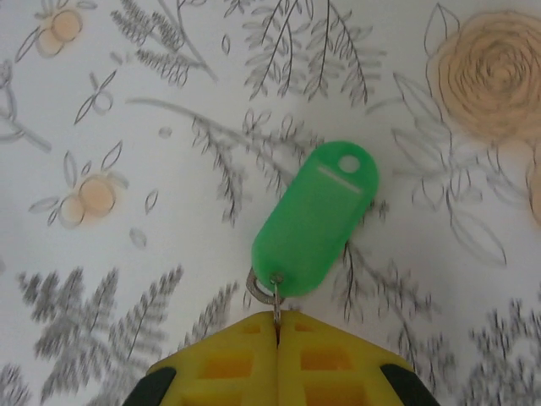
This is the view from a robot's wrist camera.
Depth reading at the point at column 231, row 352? 7.0 cm.
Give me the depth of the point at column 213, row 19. 10.5 cm.
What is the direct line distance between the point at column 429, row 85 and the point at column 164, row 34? 8.5 cm.
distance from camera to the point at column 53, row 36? 10.9 cm.
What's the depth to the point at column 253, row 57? 10.3 cm.
